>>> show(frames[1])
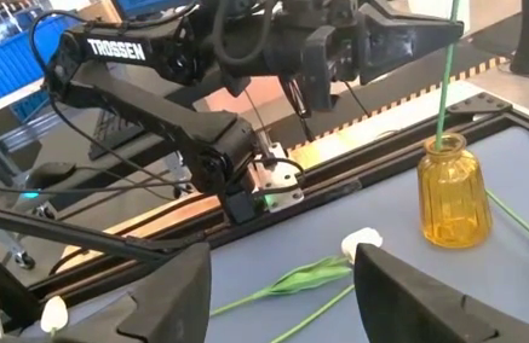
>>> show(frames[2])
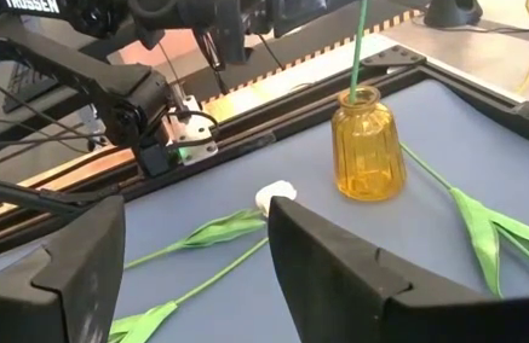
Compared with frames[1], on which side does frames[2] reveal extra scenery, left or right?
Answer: right
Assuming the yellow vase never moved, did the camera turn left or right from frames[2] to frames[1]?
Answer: left
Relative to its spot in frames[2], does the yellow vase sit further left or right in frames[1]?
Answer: right
